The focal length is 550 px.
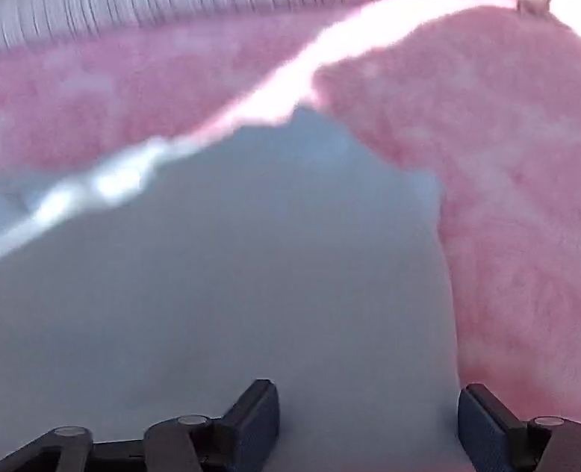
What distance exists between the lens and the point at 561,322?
0.209 m

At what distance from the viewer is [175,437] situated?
0.294 feet

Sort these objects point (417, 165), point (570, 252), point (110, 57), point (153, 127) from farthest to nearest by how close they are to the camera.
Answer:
1. point (110, 57)
2. point (153, 127)
3. point (417, 165)
4. point (570, 252)

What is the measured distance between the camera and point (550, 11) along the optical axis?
0.641 m

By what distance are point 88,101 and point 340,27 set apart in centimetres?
30.6

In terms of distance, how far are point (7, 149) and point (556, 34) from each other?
60.3 cm

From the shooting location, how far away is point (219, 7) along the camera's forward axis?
71.1 cm

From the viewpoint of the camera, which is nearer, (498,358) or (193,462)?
(193,462)

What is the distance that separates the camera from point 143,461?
8.5cm

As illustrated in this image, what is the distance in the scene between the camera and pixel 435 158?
13.71 inches

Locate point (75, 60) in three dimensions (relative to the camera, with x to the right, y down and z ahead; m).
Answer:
(-0.285, -0.230, 0.674)

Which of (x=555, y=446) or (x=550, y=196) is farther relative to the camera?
(x=550, y=196)

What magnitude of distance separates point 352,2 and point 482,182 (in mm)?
501

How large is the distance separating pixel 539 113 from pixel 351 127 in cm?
15.0

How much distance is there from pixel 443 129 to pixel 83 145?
294mm

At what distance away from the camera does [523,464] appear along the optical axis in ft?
0.276

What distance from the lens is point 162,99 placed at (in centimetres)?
51.2

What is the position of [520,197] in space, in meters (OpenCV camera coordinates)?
(0.129, -0.023, 0.298)

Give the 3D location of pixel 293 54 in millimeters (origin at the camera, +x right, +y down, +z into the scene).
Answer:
(0, -192, 573)

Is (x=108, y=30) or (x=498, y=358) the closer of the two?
(x=498, y=358)

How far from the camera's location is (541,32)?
0.590 m

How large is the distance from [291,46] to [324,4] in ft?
0.550

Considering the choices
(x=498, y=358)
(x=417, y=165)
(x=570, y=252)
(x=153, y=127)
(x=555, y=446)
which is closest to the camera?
(x=555, y=446)
